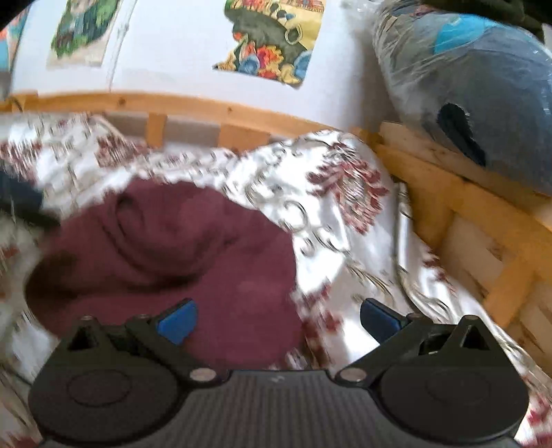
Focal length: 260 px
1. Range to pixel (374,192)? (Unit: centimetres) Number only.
42.1
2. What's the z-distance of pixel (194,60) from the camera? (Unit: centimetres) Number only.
51.3
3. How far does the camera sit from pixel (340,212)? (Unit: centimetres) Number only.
35.5
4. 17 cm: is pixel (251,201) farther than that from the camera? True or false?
True.
